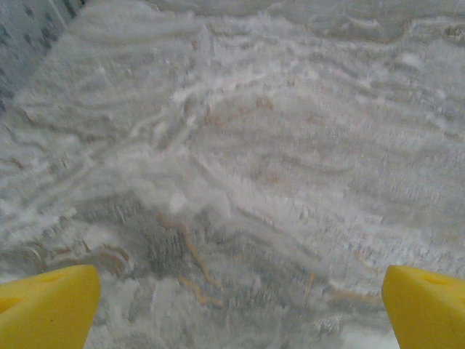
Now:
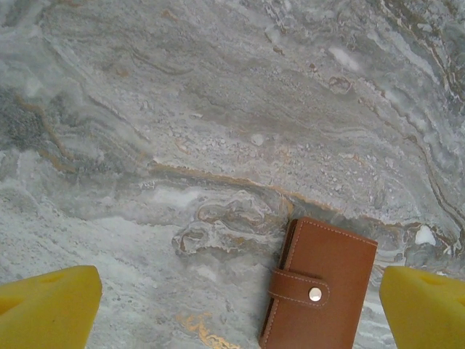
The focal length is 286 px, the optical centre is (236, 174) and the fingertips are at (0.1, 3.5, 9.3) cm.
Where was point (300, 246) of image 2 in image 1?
out of view
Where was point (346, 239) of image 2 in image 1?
out of view
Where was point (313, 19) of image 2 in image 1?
out of view
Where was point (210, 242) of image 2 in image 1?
out of view
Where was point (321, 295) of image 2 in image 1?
out of view
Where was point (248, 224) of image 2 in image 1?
out of view
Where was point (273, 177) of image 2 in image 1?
out of view
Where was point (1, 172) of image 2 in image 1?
[133, 310]
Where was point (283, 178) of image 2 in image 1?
out of view
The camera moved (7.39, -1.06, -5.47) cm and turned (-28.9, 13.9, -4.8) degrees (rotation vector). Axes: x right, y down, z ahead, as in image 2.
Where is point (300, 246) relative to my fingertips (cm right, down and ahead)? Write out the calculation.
In image 1: out of view, so can't triangulate
Depth: about 21.9 cm
Right of the camera = (x - centre x) * depth / focal length = (300 - 236) * 21.9 / 286 = 4.9 cm
Down from the camera = (y - centre y) * depth / focal length = (246 - 174) * 21.9 / 286 = 5.5 cm
Offset = (right, down, depth) - fingertips = (4.9, 5.5, 21.9) - (0.1, 3.5, 9.3) = (4.8, 2.0, 12.6) cm
Between the fingers? no
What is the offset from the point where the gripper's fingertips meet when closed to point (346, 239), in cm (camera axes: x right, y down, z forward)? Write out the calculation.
In image 1: out of view, so can't triangulate
Depth: about 22.3 cm
Right of the camera = (x - centre x) * depth / focal length = (346 - 236) * 22.3 / 286 = 8.6 cm
Down from the camera = (y - centre y) * depth / focal length = (239 - 174) * 22.3 / 286 = 5.1 cm
Offset = (right, down, depth) - fingertips = (8.6, 5.1, 22.3) - (0.1, 3.5, 9.3) = (8.5, 1.6, 13.0) cm
Between the fingers? no
